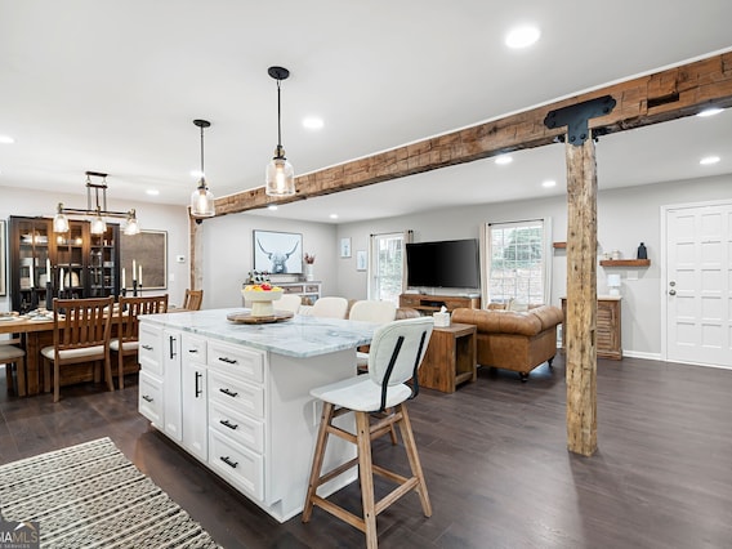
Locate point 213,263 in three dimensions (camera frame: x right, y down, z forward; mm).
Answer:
(-2999, -215, 7729)

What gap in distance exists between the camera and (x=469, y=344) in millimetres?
4450

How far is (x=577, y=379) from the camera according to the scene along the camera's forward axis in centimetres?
271

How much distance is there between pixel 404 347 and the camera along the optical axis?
1808mm

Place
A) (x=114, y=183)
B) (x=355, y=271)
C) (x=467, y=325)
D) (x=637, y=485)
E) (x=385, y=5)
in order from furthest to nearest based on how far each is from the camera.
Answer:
1. (x=355, y=271)
2. (x=114, y=183)
3. (x=467, y=325)
4. (x=637, y=485)
5. (x=385, y=5)

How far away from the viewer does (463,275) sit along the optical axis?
7.44 metres

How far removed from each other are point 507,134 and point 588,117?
59 centimetres

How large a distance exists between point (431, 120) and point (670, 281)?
14.8ft

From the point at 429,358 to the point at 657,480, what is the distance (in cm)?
217

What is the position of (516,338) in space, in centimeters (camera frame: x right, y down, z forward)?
(168, 71, 438)

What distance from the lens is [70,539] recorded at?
1.86 m

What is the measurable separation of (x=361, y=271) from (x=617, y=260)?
5.41 meters

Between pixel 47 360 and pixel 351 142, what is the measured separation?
12.7ft

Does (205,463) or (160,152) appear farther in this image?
(160,152)

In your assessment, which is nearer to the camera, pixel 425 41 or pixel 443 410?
pixel 425 41

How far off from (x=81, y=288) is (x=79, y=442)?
371 cm

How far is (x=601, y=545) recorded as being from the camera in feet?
5.94

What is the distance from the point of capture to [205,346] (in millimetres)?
2379

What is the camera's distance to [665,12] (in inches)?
74.1

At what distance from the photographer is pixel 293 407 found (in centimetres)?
201

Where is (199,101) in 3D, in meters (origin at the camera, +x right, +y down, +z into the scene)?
(-1.23, -1.27, 2.89)

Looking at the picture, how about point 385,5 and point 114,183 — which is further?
point 114,183

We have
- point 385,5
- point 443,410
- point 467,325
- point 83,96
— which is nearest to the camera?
point 385,5
